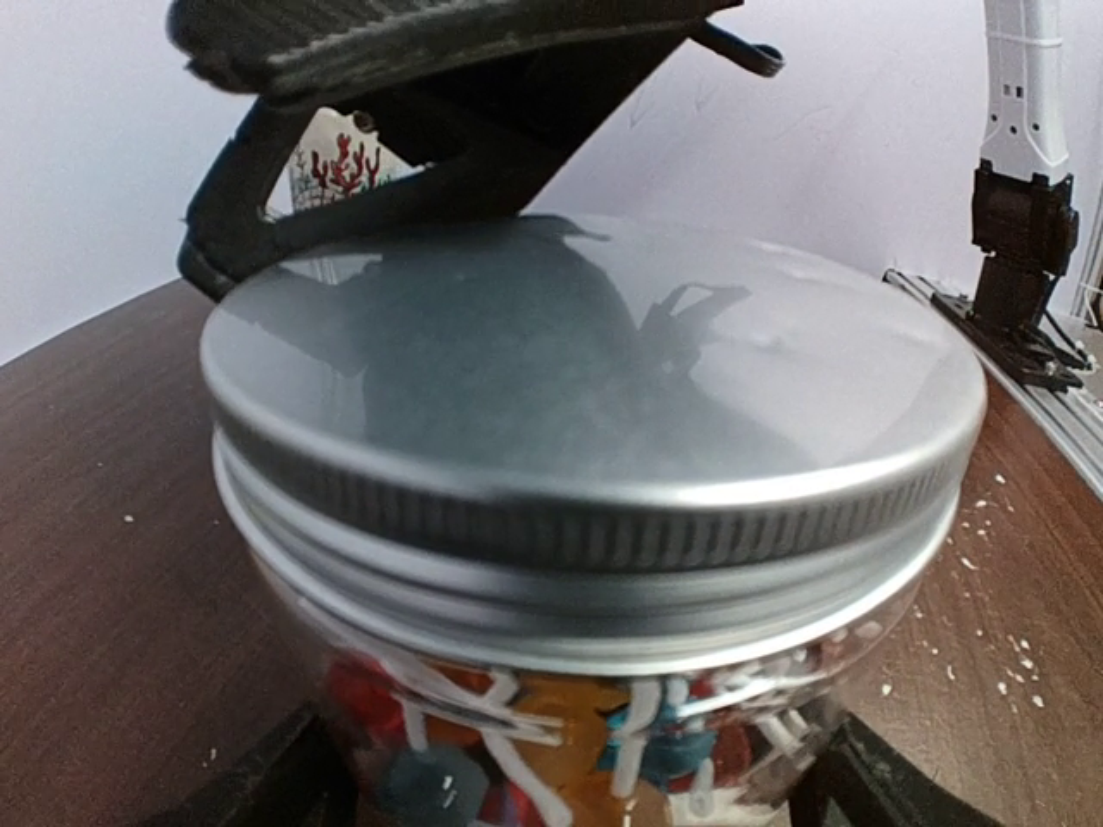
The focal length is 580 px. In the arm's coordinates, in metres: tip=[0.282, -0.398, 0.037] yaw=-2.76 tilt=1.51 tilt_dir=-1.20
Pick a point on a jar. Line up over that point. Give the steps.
Jar: at (519, 529)
Spot straight below the gripper: (567, 799)
Gap right in the image ≈ -0.006 m
Gap up in the image ≈ -0.025 m, after correcting for the viewing angle (in raw pixels, the point is above the landing spot)
Image right, in the arm's axes = (cos(yaw), sin(yaw)) = (cos(-2.76), sin(-2.76)) = (-0.928, -0.372)
Image up, in the arm's axes = (-sin(yaw), cos(yaw)) = (0.372, -0.928)
Move = gap right × image right + gap up × image up = -0.006 × (-0.928, -0.372) + (-0.025) × (0.372, -0.928) = (-0.004, 0.025) m
New position = tip + move = (0.282, -0.398) + (-0.004, 0.025) = (0.278, -0.373) m
Length of the move = √((-0.004)² + 0.025²) = 0.025 m
Already lined up (within 0.02 m)? 0.025 ≥ 0.02, so no
